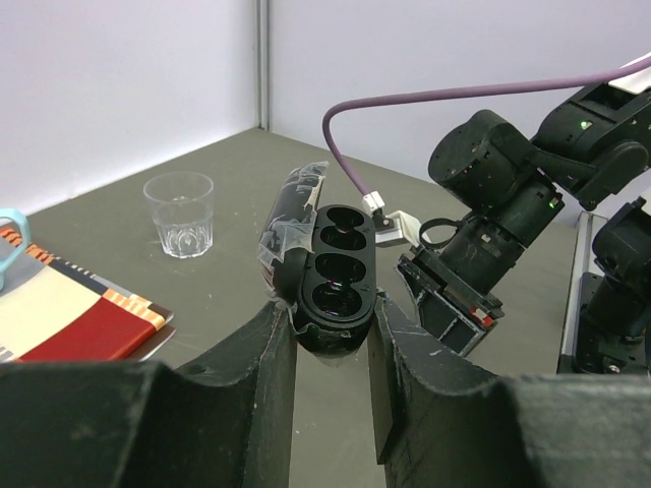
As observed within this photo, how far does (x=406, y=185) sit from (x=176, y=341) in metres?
0.505

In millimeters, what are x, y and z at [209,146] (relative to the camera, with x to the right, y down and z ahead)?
(-253, -203, 824)

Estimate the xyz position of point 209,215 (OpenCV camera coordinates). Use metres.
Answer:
(-0.157, -0.038, 0.512)

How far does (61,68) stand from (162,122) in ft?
0.632

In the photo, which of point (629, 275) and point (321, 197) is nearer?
point (629, 275)

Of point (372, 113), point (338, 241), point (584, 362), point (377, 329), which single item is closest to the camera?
point (377, 329)

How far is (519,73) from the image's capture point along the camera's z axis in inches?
25.79

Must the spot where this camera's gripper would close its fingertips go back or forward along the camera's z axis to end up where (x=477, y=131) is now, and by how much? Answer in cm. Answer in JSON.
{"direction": "forward", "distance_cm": 15.7}

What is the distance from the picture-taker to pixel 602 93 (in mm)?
314

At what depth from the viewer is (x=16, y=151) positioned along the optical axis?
55.5 centimetres

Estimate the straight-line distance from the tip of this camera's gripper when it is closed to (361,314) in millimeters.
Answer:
38

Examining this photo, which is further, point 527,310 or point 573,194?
point 527,310

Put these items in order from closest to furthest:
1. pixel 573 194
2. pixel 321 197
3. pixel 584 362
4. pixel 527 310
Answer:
pixel 573 194
pixel 584 362
pixel 527 310
pixel 321 197

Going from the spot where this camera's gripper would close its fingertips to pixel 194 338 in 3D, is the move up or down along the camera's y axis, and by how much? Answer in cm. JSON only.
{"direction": "down", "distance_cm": 7.9}

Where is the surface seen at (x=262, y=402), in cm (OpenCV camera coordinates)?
(-1.2, 2.9, 7.3)

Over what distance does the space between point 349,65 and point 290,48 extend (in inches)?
5.91

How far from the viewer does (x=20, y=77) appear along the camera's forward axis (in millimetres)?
530

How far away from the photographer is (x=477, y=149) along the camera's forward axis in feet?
0.979

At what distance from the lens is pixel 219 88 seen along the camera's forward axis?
32.98 inches

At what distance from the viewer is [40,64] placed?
0.543 metres

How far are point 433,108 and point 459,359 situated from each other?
2.473ft

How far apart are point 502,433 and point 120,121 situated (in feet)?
2.544

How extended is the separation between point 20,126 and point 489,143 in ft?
2.015

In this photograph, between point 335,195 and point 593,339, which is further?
point 335,195

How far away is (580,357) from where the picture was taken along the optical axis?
1.403 ft

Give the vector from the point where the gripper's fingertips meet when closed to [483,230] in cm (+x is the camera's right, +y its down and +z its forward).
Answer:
(13.4, -3.2, 19.9)

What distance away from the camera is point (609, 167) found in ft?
0.967
